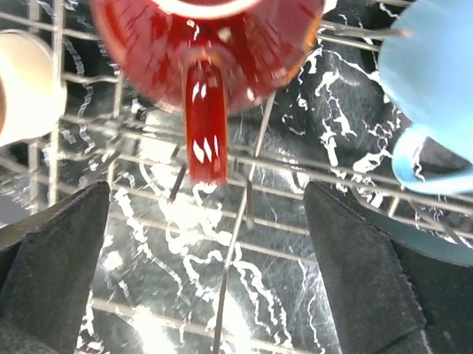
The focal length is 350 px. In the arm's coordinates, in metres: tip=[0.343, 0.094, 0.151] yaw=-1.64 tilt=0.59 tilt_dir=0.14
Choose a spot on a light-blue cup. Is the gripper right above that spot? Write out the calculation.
Light-blue cup: pixel (433, 68)
Going straight down, the gripper lands at: (209, 181)
Error right in the picture: about 0.103 m
Error up in the picture: about 0.048 m
Picture right, in the arm's axes = (cos(yaw), sin(yaw)) = (cos(-1.64), sin(-1.64)) = (-0.069, -0.998)
Picture up, in the arm's axes = (-sin(yaw), cos(yaw)) = (0.998, -0.069)
Move = error right * picture right + error up * picture up = 0.103 * (-0.069, -0.998) + 0.048 * (0.998, -0.069) = (0.041, -0.106) m
Target = tip + move = (0.343, 0.094) + (0.041, -0.106) = (0.384, -0.012) m
Distance to move = sqrt(0.041^2 + (-0.106)^2) = 0.114 m
Lined up (within 0.02 m)? 0.114 >= 0.02, so no
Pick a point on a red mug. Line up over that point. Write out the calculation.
Red mug: pixel (207, 13)
Going straight down, the gripper lands at: (209, 181)
Error right in the picture: about 0.003 m
Error up in the picture: about 0.070 m
Picture right, in the arm's axes = (cos(yaw), sin(yaw)) = (cos(-1.64), sin(-1.64)) = (-0.069, -0.998)
Picture up, in the arm's axes = (-sin(yaw), cos(yaw)) = (0.998, -0.069)
Move = error right * picture right + error up * picture up = 0.003 * (-0.069, -0.998) + 0.070 * (0.998, -0.069) = (0.070, -0.008) m
Target = tip + move = (0.343, 0.094) + (0.070, -0.008) = (0.413, 0.086) m
Distance to move = sqrt(0.070^2 + (-0.008)^2) = 0.070 m
Already lined up (within 0.02 m)? 0.070 >= 0.02, so no
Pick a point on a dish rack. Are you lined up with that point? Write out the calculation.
Dish rack: pixel (343, 35)
Going straight down, the gripper lands at: (209, 181)
Error right in the picture: about 0.082 m
Error up in the picture: about 0.064 m
Picture right, in the arm's axes = (cos(yaw), sin(yaw)) = (cos(-1.64), sin(-1.64)) = (-0.069, -0.998)
Picture up, in the arm's axes = (-sin(yaw), cos(yaw)) = (0.998, -0.069)
Move = error right * picture right + error up * picture up = 0.082 * (-0.069, -0.998) + 0.064 * (0.998, -0.069) = (0.058, -0.086) m
Target = tip + move = (0.343, 0.094) + (0.058, -0.086) = (0.401, 0.008) m
Distance to move = sqrt(0.058^2 + (-0.086)^2) = 0.104 m
Lined up (within 0.02 m)? 0.104 >= 0.02, so no
